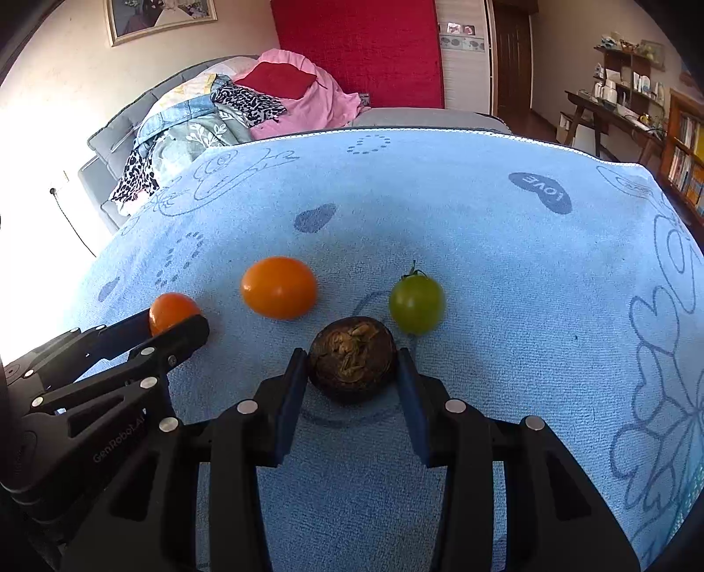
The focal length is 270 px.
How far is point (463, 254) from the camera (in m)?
0.17
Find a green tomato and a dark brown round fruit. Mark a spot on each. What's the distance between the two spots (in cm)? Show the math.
Green tomato: at (416, 300), depth ≈ 12.3 cm
Dark brown round fruit: at (353, 354), depth ≈ 10.9 cm
Offset in the image plane ≈ 3.7 cm
Depth offset = 12.3 − 10.9 = 1.4 cm
Distance = √(offset in the image plane² + depth offset²) = √(3.7² + 1.4²) = 4.0 cm
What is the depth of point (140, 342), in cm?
13.2
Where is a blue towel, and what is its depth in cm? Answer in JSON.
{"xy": [566, 265], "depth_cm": 14.3}
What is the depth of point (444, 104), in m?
2.29
